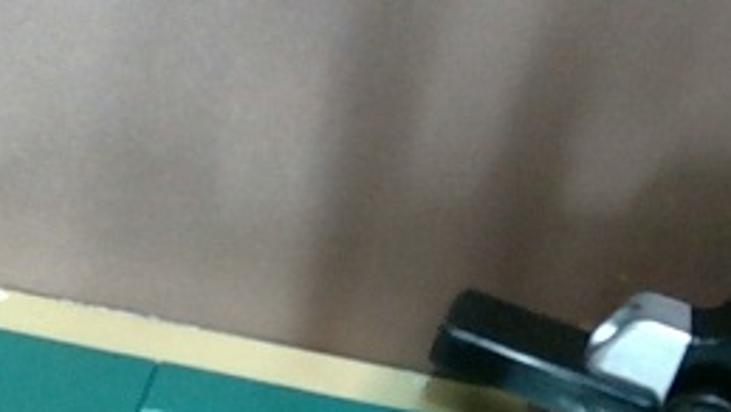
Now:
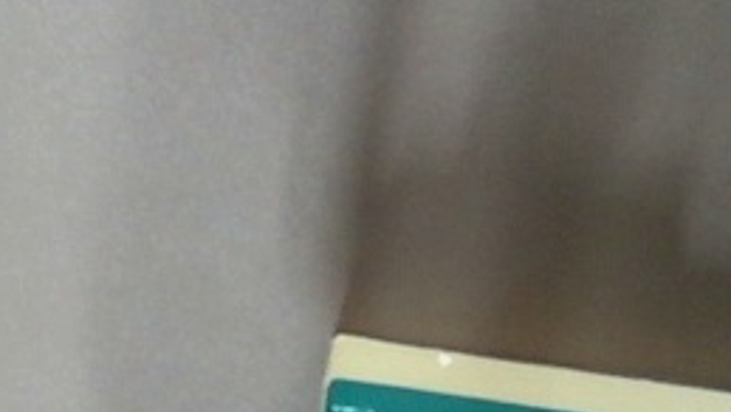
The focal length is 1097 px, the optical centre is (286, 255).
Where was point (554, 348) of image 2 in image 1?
[104, 292]
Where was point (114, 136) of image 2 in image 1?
out of view
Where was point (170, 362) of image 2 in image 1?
out of view
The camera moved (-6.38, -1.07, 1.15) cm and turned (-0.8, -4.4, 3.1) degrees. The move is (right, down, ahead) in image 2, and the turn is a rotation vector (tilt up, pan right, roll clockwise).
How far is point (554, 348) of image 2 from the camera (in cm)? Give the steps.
Match in image 1: (104, 292)
Lens distortion: small
Without the rotation = (104, 292) rotated by (0.8, 4.4, -3.1) degrees = (191, 284)
Shift in x = 191 - 554 = -363 px
Pixels from centre = 191 - 286 = -95 px
Depth = (focal length * move right - pixels from centre * move ahead) / shift = (1097 * (-6.38) - (-95) * 1.15) / (-363) = (-6998.86 - (-109.25)) / (-363) = -6889.61 / (-363) = 19.0 cm
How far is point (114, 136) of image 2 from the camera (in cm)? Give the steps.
Match in image 1: out of view, so can't triangulate
Estimated depth ≈ 18.4 cm
